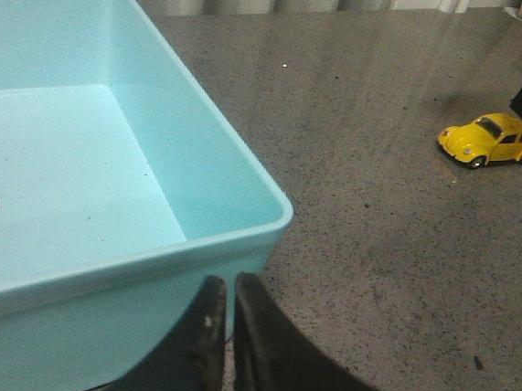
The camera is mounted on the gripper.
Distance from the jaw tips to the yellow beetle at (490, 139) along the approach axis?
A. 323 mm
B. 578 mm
A.
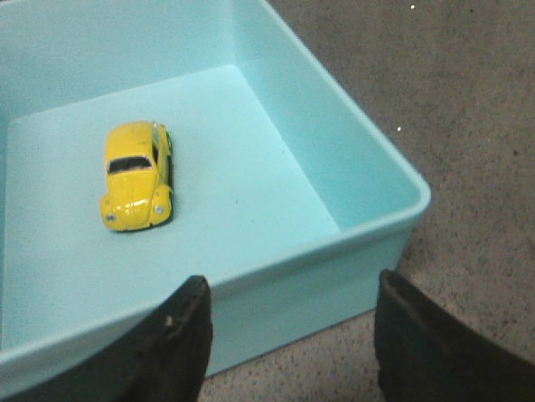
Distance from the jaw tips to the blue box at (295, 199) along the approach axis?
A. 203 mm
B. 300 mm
A.
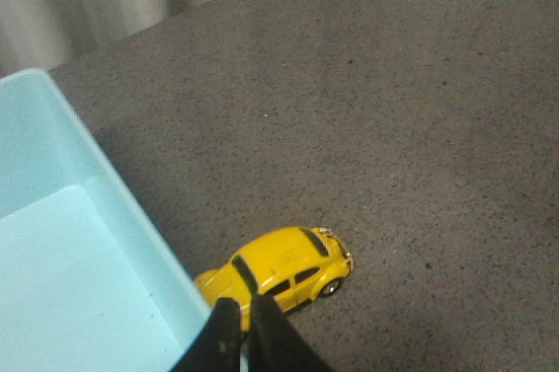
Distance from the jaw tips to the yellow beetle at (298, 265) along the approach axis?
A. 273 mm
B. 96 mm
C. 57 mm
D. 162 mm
D.
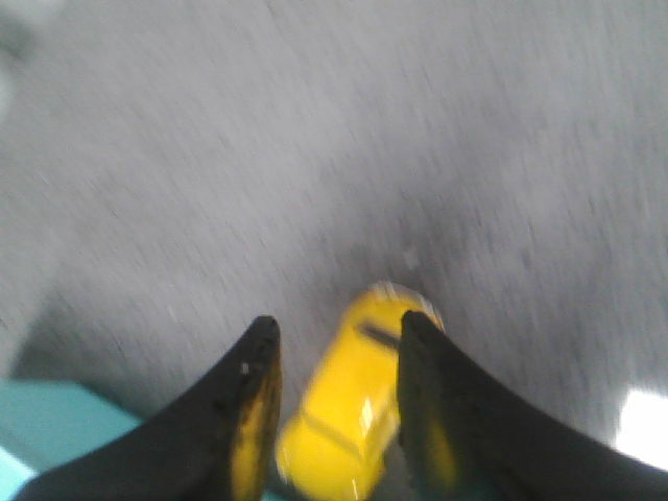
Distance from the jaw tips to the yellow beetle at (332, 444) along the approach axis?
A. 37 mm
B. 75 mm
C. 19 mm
B.
